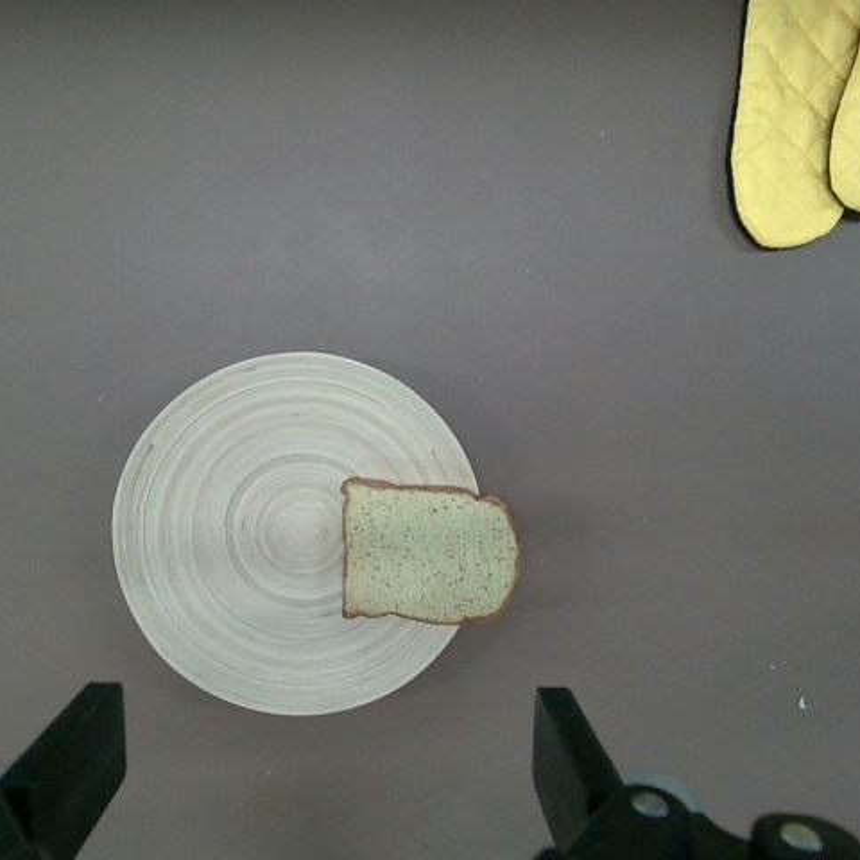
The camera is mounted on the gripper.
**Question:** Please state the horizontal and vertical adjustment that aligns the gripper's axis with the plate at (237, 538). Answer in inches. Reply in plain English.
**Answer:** The alignment correction needed for the plate at (237, 538) in the gripper's frame is 4.2 inches left and 2.3 inches down.

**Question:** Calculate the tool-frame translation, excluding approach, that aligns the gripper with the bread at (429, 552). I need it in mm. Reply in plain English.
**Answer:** Aligning the claw with the bread at (429, 552) in the end effector's frame takes 51 millimetres right and 63 millimetres down.

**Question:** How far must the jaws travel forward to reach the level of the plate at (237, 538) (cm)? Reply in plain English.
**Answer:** The forward distance from the fingertips along the gripper's pointing direction to the plate at (237, 538) is 41.6 centimetres.

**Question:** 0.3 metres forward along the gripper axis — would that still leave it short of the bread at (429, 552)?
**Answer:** Yes.

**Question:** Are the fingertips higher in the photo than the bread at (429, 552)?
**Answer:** No.

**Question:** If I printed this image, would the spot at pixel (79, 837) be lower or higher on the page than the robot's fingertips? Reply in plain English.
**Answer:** In the image, the spot at pixel (79, 837) appears lower than the robot's fingertips.

